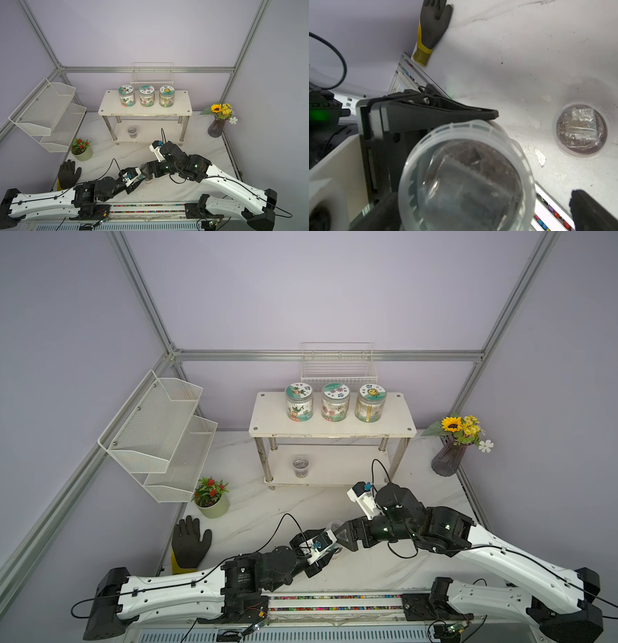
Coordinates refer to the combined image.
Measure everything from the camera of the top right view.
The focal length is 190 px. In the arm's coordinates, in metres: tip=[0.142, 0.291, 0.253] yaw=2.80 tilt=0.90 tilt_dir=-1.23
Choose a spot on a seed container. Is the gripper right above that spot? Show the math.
Seed container: at (466, 192)
Going straight down, the gripper lands at: (485, 201)
Offset right in the picture ≈ -0.009 m
Offset up in the picture ≈ 0.003 m
Picture right, in the arm's axes = (cos(yaw), sin(yaw)) = (cos(2.80), sin(2.80)) = (-0.942, 0.335)
Picture up, in the arm's axes = (-sin(yaw), cos(yaw)) = (-0.335, -0.942)
Move = offset right × picture right + offset up × picture up = -0.009 × (-0.942, 0.335) + 0.003 × (-0.335, -0.942) = (0.007, -0.006) m
Target = tip + move = (0.142, 0.291) + (0.007, -0.006) = (0.149, 0.285) m
Length of the move = √(0.007² + (-0.006)²) = 0.009 m
Lined up (within 0.02 m)? 0.009 < 0.02, so yes
